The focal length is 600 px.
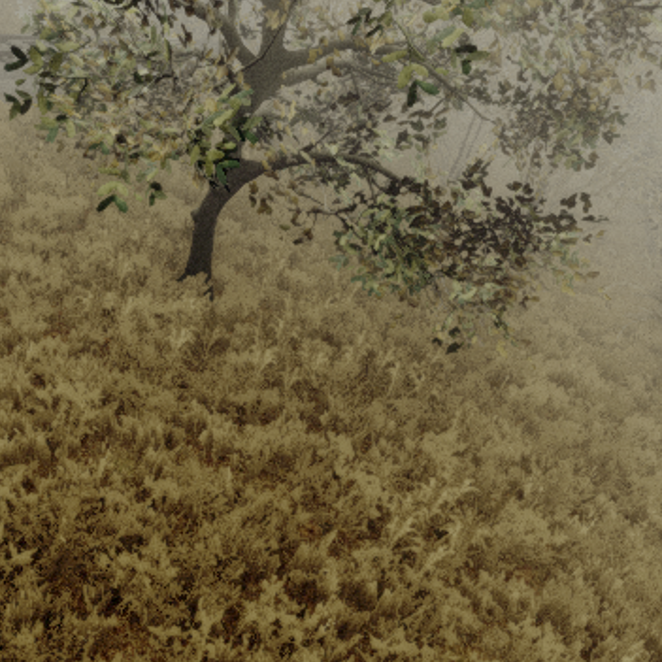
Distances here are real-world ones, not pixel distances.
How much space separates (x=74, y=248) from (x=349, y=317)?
415 cm

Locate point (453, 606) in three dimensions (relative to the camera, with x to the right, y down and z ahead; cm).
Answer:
(100, 225, 509)

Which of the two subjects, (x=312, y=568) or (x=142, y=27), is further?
(x=312, y=568)

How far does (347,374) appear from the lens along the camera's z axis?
786cm

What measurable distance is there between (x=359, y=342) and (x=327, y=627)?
405 centimetres

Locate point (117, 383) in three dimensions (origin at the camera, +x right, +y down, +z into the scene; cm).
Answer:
(-216, 52, 608)

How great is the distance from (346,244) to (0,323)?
14.0 feet

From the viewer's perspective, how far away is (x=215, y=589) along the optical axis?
4.91 metres

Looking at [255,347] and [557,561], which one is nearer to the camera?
[557,561]

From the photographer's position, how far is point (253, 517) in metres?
5.43

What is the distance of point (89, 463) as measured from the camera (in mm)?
5311

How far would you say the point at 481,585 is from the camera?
584cm

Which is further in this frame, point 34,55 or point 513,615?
point 513,615

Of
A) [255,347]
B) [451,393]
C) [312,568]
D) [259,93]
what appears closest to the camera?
[312,568]

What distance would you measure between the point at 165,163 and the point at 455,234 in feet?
13.3

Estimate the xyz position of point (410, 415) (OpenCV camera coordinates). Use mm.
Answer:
(994, 1058, 7749)

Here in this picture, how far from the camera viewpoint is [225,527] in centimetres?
482

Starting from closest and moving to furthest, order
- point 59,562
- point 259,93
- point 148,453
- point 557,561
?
point 59,562 < point 148,453 < point 557,561 < point 259,93

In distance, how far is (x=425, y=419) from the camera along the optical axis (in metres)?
7.80

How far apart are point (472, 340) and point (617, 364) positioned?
4.20m

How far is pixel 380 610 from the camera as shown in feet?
17.2

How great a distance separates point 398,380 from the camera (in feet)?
25.9

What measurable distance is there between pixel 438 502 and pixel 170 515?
8.26ft
